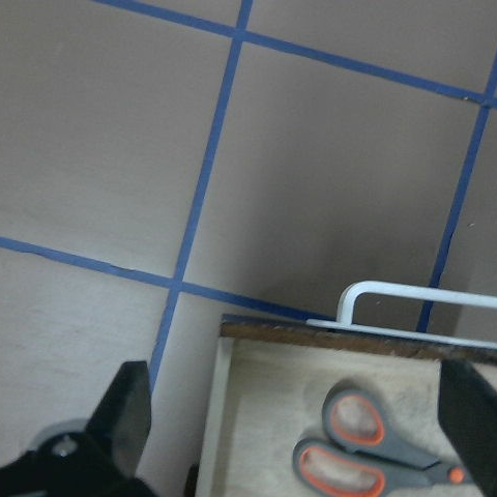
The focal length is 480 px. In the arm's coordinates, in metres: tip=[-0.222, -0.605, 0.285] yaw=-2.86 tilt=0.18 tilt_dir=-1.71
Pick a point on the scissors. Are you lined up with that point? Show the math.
Scissors: at (370, 463)
Spot straight below the gripper: (256, 273)
Gap right in the picture: about 0.075 m
Gap up in the picture: about -0.126 m
Picture right, in the arm's axes = (cos(yaw), sin(yaw)) = (cos(-2.86), sin(-2.86)) = (-0.961, -0.278)
Picture up, in the arm's axes = (-sin(yaw), cos(yaw)) = (0.278, -0.961)
Move = gap right * picture right + gap up * picture up = 0.075 * (-0.961, -0.278) + (-0.126) * (0.278, -0.961) = (-0.107, 0.100) m
Target = tip + move = (-0.222, -0.605) + (-0.107, 0.100) = (-0.329, -0.505) m
Length of the move = sqrt((-0.107)^2 + 0.100^2) = 0.146 m
Lined up (within 0.02 m)? 0.146 >= 0.02, so no
